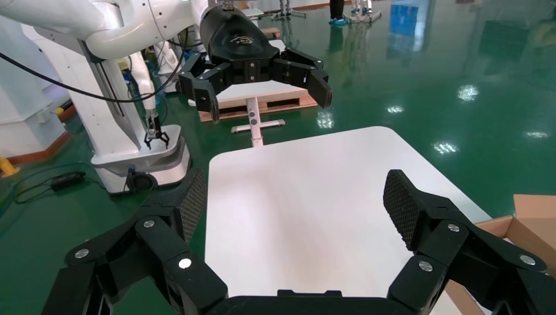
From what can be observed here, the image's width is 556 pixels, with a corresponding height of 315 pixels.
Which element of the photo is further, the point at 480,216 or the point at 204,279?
the point at 480,216

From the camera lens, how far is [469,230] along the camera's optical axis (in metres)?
0.098

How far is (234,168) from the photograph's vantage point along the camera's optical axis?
2.538ft

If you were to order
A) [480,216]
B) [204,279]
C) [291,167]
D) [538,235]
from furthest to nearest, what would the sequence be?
[291,167]
[480,216]
[538,235]
[204,279]

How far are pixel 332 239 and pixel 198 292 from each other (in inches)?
20.45

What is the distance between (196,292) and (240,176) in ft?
2.219

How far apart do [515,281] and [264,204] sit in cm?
58.2

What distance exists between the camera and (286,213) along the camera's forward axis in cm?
62.3

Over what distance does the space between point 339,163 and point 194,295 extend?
72.4cm

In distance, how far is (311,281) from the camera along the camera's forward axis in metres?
0.487

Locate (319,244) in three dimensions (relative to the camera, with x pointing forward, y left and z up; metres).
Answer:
(0.550, -0.076, -0.161)

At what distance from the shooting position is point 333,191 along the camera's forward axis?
2.219 ft

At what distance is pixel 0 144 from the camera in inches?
80.70

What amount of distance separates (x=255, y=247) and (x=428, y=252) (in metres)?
0.495

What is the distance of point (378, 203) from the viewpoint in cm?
63.5

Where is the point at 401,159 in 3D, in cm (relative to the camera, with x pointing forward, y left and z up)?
(76.8, -32.7, 0.2)

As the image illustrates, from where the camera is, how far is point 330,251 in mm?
536

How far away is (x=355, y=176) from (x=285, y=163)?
188 millimetres

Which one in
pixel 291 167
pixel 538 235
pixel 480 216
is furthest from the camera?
pixel 291 167

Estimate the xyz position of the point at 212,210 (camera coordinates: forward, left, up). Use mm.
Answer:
(641, 150, -113)

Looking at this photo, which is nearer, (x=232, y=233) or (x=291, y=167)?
(x=232, y=233)

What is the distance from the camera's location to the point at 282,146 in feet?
2.813

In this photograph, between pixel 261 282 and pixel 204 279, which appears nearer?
pixel 204 279
